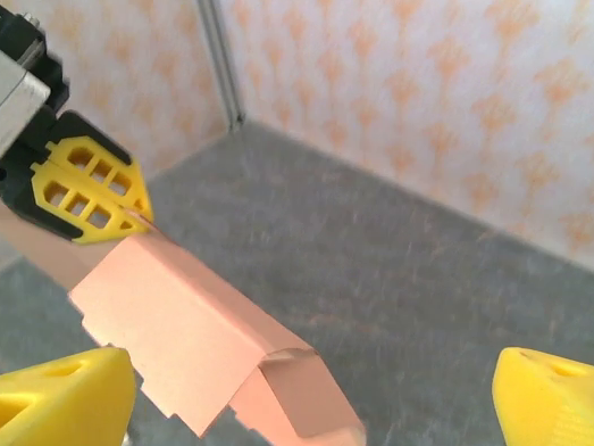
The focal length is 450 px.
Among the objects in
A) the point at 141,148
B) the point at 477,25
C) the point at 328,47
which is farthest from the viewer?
the point at 141,148

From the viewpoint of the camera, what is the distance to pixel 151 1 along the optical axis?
778mm

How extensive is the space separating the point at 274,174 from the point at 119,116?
0.314 m

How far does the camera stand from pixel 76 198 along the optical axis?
0.717 ft

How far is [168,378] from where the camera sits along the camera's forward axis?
0.184 metres

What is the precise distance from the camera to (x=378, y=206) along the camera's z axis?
70.0 centimetres

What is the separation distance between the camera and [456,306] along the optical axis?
0.550m

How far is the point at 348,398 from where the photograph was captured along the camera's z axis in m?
0.487

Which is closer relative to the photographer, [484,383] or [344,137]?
[484,383]

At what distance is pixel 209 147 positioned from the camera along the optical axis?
897 mm

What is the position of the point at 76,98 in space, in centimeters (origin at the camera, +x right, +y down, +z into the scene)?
(-37.9, -21.4, 76.2)

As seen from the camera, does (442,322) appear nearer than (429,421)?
No

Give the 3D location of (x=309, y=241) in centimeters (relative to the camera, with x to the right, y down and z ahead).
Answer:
(1.9, 2.7, 66.7)

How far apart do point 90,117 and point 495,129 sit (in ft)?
2.207

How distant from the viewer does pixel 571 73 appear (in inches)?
18.36

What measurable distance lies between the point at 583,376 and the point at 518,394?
0.042 ft

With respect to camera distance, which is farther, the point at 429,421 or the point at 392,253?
the point at 392,253

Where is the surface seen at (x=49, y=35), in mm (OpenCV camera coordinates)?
(-390, -294, 692)

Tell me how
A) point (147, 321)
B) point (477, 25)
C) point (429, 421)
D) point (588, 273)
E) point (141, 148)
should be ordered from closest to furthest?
1. point (147, 321)
2. point (429, 421)
3. point (477, 25)
4. point (588, 273)
5. point (141, 148)

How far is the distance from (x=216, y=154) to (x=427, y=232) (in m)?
0.445

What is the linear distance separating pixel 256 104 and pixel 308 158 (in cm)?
21.5

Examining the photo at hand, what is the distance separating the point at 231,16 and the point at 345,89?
295mm

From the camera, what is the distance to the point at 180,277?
0.682ft
